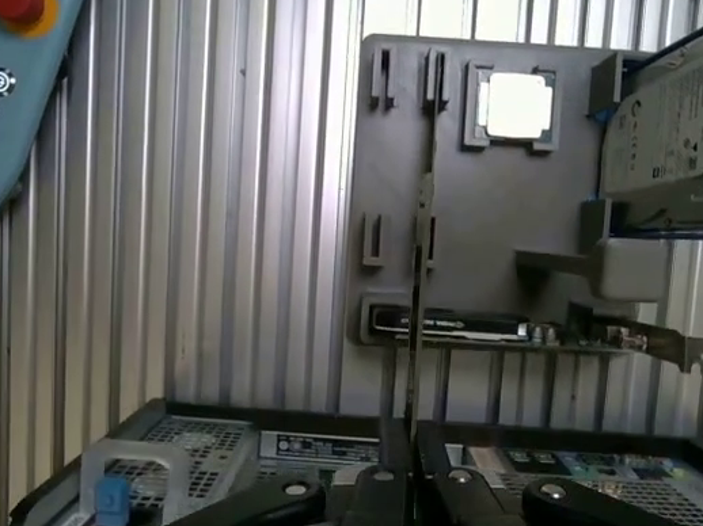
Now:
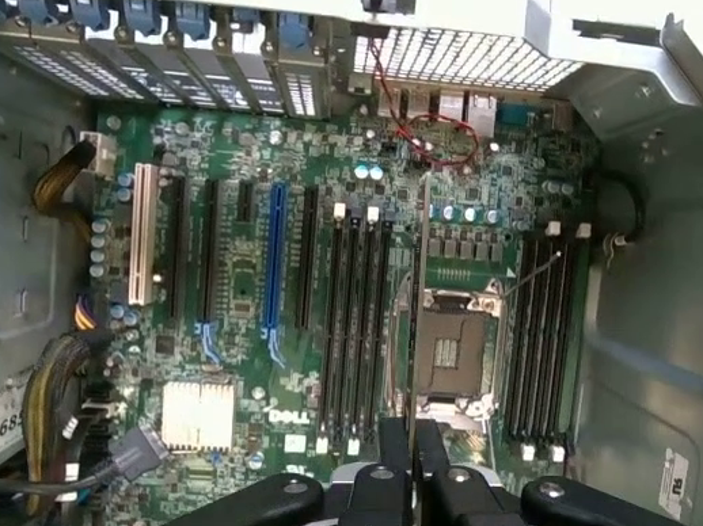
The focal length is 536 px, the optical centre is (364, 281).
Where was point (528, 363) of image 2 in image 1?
out of view
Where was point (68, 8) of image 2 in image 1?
out of view
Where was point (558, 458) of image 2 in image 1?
out of view
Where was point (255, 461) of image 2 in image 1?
out of view
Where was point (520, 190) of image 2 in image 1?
out of view
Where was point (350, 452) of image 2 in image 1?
out of view
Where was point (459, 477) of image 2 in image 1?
on the gripper
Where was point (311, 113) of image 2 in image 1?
hidden
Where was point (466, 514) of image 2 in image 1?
on the gripper
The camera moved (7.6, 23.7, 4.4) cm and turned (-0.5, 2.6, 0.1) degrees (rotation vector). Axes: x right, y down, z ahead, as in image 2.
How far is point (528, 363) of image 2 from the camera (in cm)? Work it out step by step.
Same point in image 1: out of view, so can't triangulate
Estimated depth ≈ 35.8 cm
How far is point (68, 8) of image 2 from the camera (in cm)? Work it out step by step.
Same point in image 1: out of view, so can't triangulate
Estimated depth ≈ 20.2 cm
